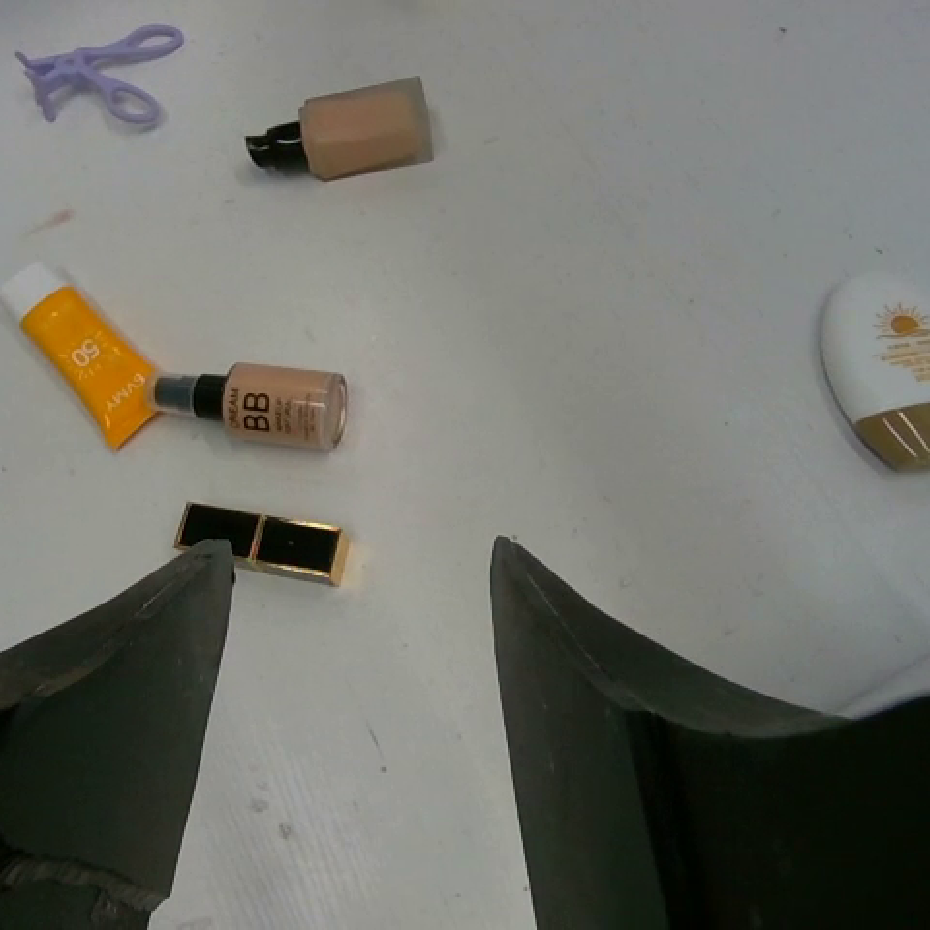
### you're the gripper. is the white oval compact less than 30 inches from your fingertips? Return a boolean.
True

